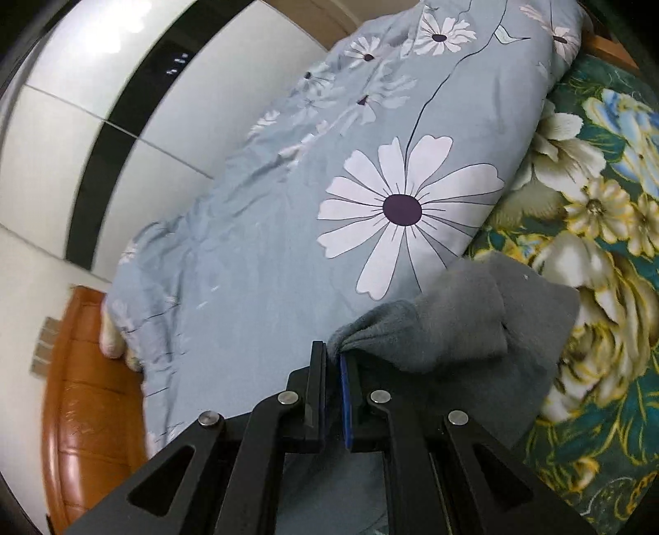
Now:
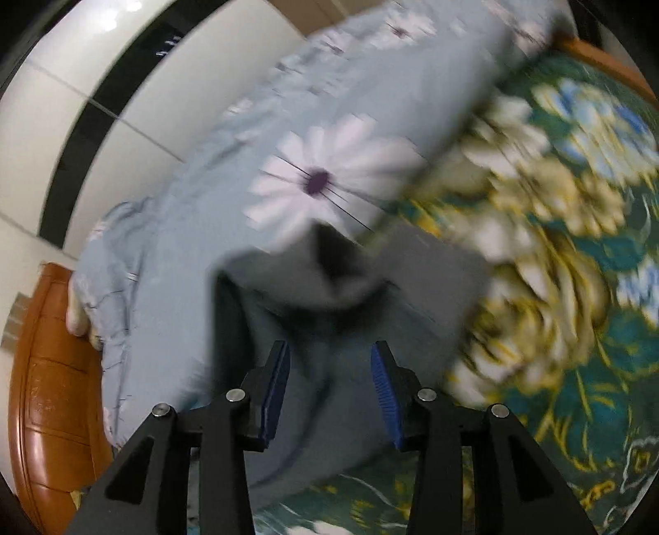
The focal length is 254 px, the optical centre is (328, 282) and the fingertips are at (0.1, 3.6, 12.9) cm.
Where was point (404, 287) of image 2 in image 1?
[514, 323]
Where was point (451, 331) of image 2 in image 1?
[554, 362]
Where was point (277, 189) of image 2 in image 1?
[352, 213]
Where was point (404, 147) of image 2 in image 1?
[486, 172]
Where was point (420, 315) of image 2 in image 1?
[527, 349]
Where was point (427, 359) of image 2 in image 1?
[529, 387]
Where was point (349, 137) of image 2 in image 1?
[427, 158]
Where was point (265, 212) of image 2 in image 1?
[338, 238]
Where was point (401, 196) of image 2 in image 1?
[486, 223]
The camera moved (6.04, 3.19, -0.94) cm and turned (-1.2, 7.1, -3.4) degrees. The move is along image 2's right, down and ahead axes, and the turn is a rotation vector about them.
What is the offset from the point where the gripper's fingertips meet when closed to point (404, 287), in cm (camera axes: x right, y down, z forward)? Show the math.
Match in image 1: (514, 323)
Lens distortion: too large to triangulate
Depth ≈ 18.8 cm
Right of the camera ≈ 5.9 cm
Down from the camera ≈ 0.4 cm
From the fingertips = (right, down, depth) - fingertips = (5.9, 0.4, 18.8) - (0.1, 3.6, 12.9) = (5.8, -3.2, 5.9) cm
Between the fingers? no
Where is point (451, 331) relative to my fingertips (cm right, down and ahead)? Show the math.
Match in image 1: (554, 362)
Lens distortion: too large to triangulate
Depth ≈ 15.8 cm
Right of the camera ≈ 8.5 cm
Down from the camera ≈ 3.4 cm
From the fingertips = (right, down, depth) - fingertips = (8.5, 3.4, 15.8) - (0.1, 3.6, 12.9) = (8.4, -0.2, 2.9) cm
Between the fingers? no
